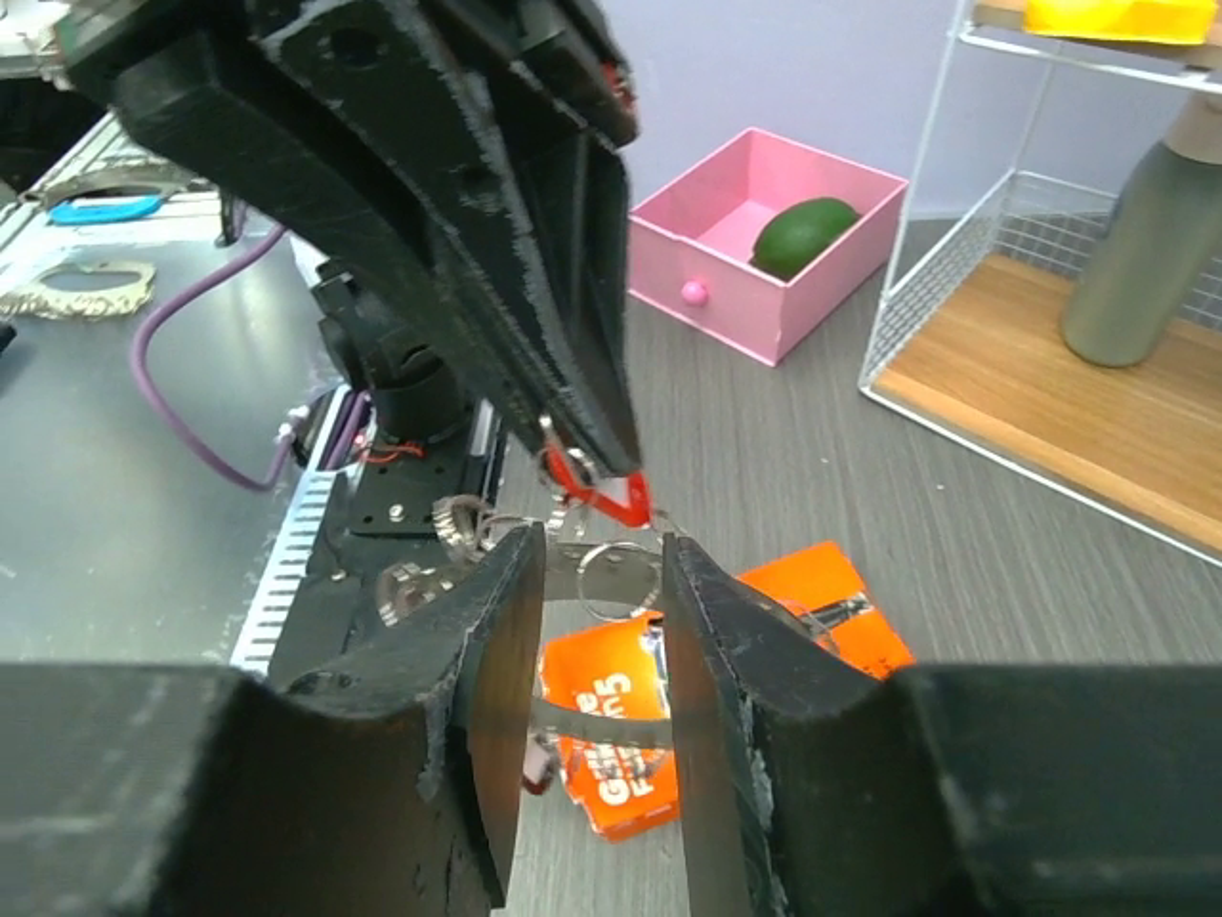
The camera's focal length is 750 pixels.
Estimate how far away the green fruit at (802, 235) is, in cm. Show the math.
Physical size ≈ 4.2 cm
Endpoints: (781, 213), (818, 253)
Apparent size = √((818 - 781)² + (253 - 213)²) = 54 px
Depth = focal length · physical size / apparent size = 750 · 4.2 / 54 = 58.3 cm
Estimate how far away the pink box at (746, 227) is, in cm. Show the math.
Physical size ≈ 16.9 cm
Endpoints: (666, 187), (859, 284)
Apparent size = √((859 - 666)² + (284 - 187)²) = 216 px
Depth = focal length · physical size / apparent size = 750 · 16.9 / 216 = 58.7 cm
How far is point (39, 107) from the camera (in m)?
1.236
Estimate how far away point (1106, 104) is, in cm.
61.3
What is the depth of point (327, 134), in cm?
12.6
